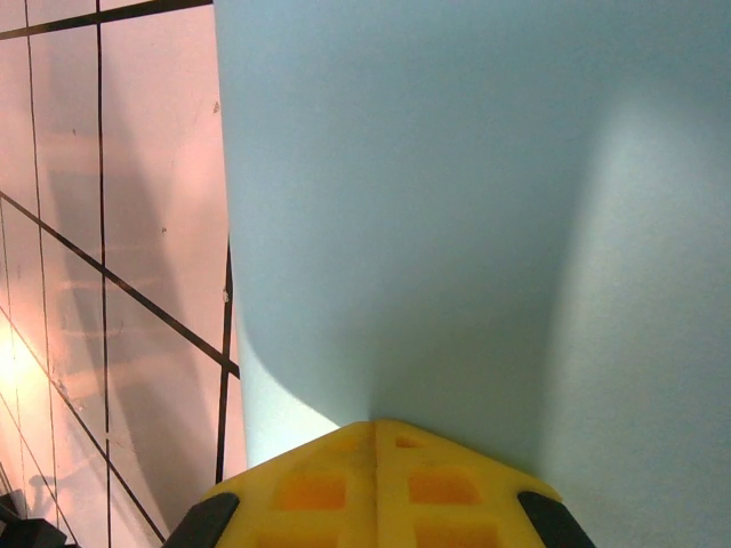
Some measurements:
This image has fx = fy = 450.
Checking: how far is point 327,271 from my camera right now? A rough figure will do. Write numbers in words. one hundred millimetres
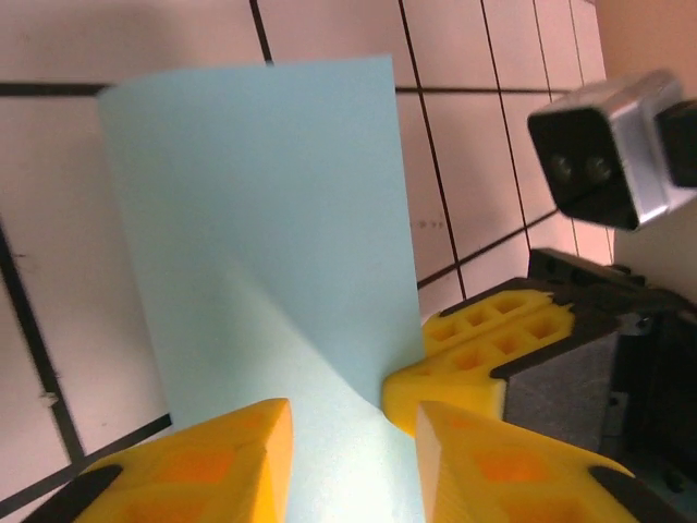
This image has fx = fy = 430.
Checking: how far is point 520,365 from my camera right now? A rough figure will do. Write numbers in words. one hundred twenty millimetres
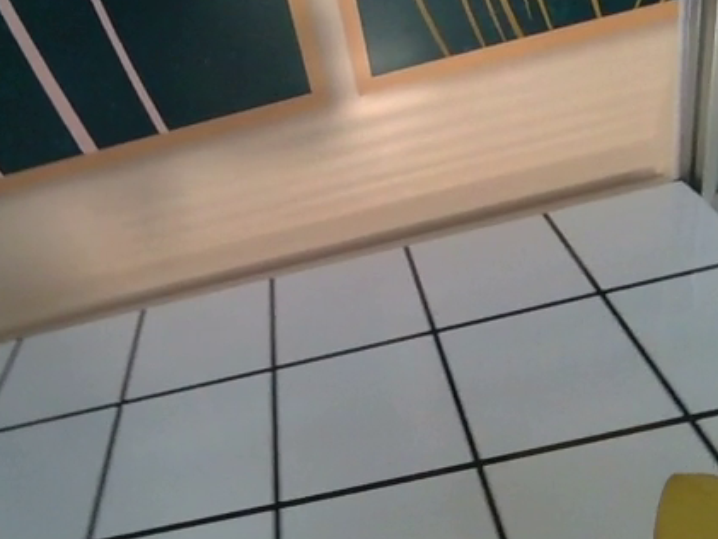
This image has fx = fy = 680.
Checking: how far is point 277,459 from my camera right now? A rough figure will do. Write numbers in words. three hundred fifty-two millimetres
